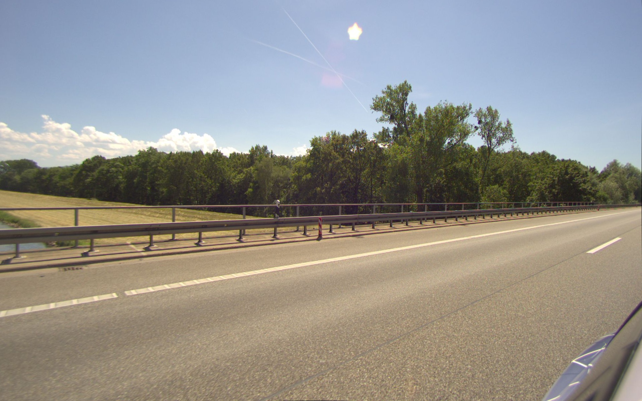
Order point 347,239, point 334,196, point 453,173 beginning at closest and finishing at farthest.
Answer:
point 347,239, point 453,173, point 334,196

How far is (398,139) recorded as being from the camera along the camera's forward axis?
79461mm

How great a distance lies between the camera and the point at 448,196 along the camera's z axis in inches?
3003

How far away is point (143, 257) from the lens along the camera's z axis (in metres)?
7.82

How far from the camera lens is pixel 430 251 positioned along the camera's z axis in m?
8.99

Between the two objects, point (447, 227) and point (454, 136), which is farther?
point (454, 136)

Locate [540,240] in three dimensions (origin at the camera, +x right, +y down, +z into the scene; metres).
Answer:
(7.80, 1.46, 11.60)

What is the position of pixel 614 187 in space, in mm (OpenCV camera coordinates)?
(70812, -2072, 79027)

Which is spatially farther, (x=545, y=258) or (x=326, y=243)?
(x=326, y=243)

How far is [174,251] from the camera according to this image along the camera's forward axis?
27.5 ft

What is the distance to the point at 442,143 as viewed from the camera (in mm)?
66927

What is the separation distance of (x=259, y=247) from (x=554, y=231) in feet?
43.5

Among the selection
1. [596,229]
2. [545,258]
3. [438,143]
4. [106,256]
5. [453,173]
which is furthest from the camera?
[453,173]

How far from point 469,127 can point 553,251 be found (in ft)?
225

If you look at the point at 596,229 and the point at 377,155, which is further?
the point at 377,155

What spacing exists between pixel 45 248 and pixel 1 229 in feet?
5.26

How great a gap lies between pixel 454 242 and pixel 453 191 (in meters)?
64.1

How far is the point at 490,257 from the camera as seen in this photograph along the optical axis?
27.3ft

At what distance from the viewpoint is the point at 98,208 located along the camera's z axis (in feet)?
28.9

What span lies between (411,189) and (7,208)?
66.8m

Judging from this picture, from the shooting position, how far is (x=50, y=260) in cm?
703

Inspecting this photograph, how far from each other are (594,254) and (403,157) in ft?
184

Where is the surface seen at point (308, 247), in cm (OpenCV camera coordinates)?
(-24, 143, 972)
